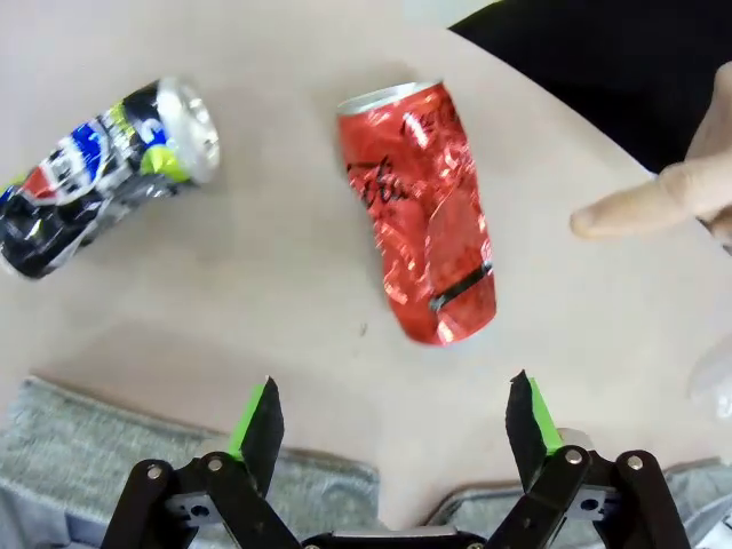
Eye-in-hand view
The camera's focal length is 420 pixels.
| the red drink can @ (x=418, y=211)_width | 5.2 centimetres. |
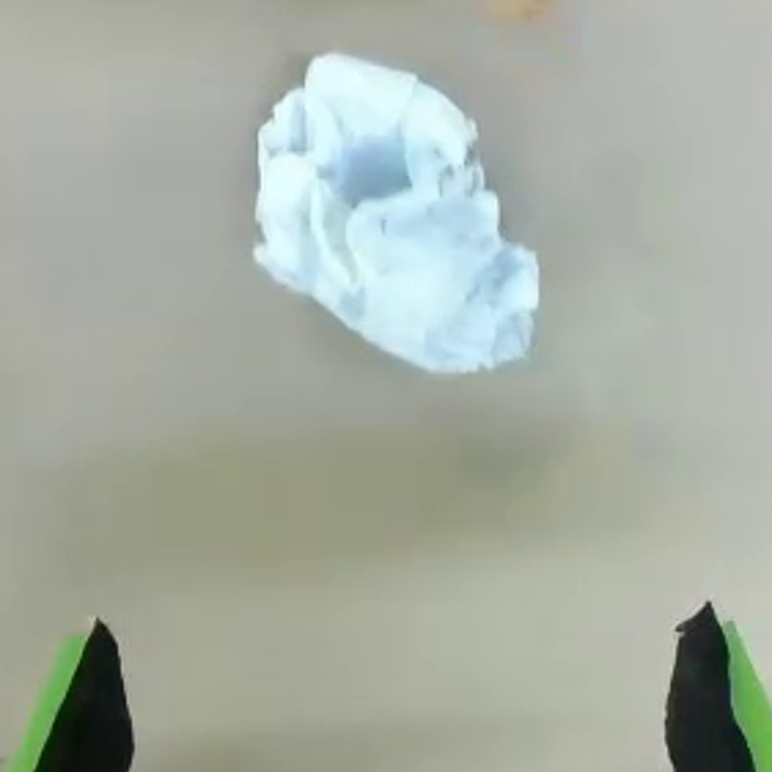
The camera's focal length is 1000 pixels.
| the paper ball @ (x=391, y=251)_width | 6.2 centimetres. |
